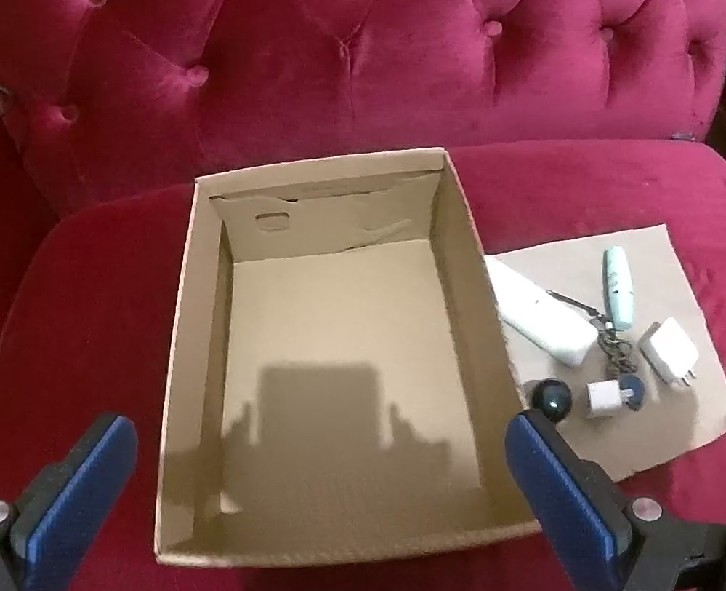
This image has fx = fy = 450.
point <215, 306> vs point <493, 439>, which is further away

point <215, 306>

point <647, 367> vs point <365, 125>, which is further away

point <365, 125>

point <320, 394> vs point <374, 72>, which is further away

point <374, 72>

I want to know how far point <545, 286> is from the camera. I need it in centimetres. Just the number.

42

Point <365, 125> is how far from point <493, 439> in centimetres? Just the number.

40

